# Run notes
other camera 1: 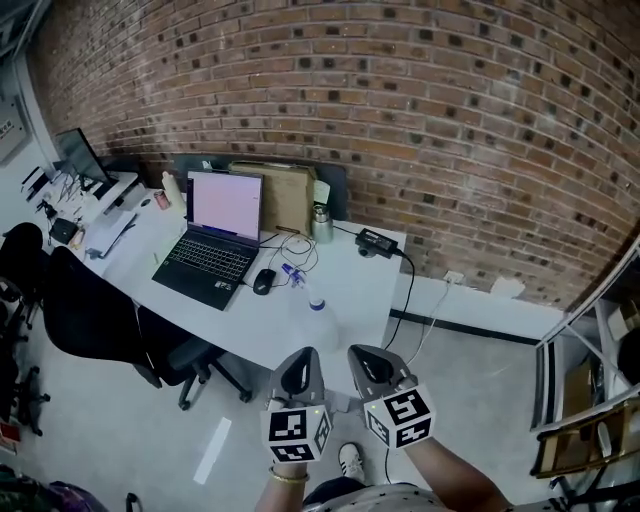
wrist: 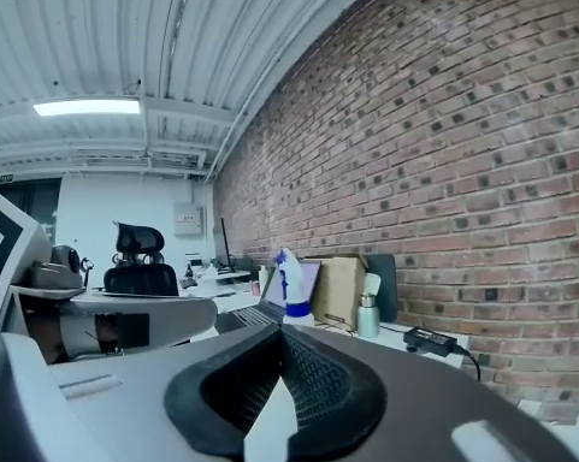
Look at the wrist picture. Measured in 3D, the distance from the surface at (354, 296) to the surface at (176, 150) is 107.7 inches.
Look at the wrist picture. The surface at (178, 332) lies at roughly 3.8 inches from the camera.
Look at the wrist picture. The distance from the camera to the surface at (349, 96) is 29.9 inches.
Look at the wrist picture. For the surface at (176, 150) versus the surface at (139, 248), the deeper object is the surface at (176, 150).
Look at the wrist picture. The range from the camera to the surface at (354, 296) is 21.1 inches.
